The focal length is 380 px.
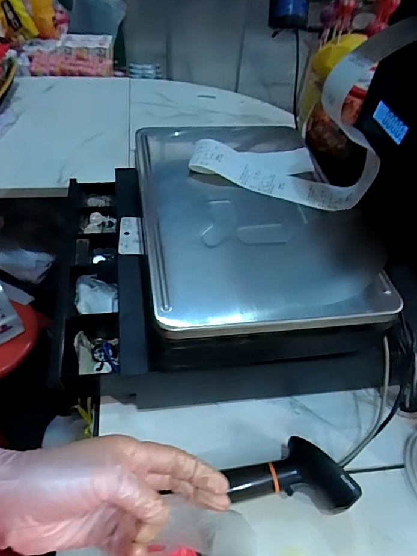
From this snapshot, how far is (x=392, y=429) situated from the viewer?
506 millimetres

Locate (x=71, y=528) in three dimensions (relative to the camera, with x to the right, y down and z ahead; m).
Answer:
(-0.084, 0.153, 0.214)

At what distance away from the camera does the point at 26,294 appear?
1050 mm

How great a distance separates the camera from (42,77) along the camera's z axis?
44.30 inches

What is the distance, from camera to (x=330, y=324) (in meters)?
0.39

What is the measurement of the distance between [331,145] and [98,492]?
1.895ft

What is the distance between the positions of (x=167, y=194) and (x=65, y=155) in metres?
0.48

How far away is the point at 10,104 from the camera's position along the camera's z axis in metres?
0.98

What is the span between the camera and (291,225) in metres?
0.48

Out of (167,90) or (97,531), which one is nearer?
(97,531)

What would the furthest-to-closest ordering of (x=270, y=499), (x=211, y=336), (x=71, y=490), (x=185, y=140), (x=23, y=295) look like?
(x=23, y=295) > (x=185, y=140) > (x=270, y=499) > (x=211, y=336) > (x=71, y=490)

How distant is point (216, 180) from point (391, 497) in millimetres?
454

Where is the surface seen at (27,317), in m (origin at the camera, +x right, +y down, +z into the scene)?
(-0.502, 0.111, 1.018)

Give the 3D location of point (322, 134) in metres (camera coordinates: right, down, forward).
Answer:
(0.175, -0.217, 0.620)

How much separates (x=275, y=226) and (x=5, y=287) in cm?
88.5

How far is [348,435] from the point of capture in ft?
1.63

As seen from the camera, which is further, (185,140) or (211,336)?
(185,140)

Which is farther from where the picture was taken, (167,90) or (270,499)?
(167,90)

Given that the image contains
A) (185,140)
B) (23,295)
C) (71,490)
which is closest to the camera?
(71,490)

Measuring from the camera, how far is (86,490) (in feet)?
0.67

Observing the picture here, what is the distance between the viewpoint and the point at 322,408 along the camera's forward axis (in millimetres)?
516

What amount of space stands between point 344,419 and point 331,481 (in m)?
0.13

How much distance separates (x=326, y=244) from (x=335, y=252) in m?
0.02
